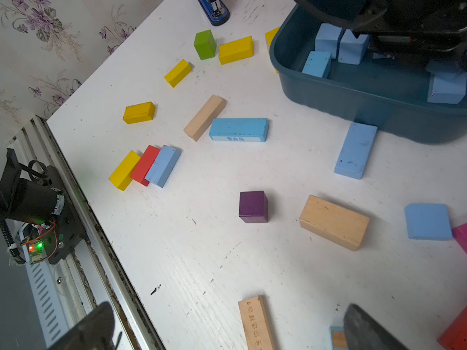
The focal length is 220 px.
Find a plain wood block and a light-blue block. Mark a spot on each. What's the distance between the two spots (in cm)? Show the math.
Plain wood block: pixel (261, 348), depth ~ 21.4 cm
Light-blue block: pixel (361, 135), depth ~ 25.7 cm
Gap in the image plane ~ 24.0 cm
Depth gap = 25.7 - 21.4 = 4.3 cm
Distance = sqrt(gap in the image plane**2 + depth gap**2) = sqrt(24.0**2 + 4.3**2) = 24.4 cm
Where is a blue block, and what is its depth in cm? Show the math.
Pixel: (427, 220)
Opposite edges: (428, 204), (428, 239)
Size in pixels = 239 - 204 = 35 px
Actual size ~ 3.2 cm
Distance from the camera = focal length * actual size / size in pixels = 220 * 3.2 / 35 = 20.1 cm
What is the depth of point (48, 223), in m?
0.368
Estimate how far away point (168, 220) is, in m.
0.318
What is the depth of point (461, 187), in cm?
22.0
